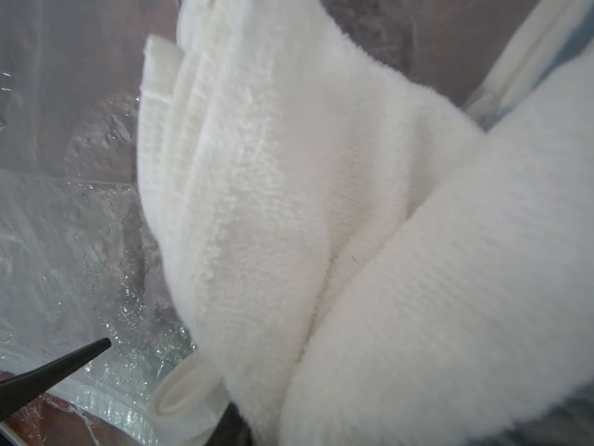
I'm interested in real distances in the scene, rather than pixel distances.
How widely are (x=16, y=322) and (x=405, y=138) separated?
15.36 inches

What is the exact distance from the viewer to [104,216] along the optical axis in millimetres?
188

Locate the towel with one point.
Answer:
(339, 231)

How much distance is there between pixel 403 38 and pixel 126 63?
0.161 m

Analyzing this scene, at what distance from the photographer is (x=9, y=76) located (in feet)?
0.666

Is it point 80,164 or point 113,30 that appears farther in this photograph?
point 80,164

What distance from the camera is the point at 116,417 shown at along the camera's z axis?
22.3cm

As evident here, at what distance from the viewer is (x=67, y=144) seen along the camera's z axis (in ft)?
0.624

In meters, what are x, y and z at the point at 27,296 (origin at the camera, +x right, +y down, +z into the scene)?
(-0.259, 0.066, 0.248)

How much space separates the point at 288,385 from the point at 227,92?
0.227ft

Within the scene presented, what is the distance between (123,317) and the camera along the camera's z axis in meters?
0.199

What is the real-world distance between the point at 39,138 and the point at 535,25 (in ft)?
0.993

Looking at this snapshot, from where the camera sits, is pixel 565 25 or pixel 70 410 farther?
pixel 70 410

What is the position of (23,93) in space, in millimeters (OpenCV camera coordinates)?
(-211, -93, 200)

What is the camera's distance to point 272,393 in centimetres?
6.3

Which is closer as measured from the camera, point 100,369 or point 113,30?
point 113,30

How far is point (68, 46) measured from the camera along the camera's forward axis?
0.569ft

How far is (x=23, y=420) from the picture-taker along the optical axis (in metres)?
0.294
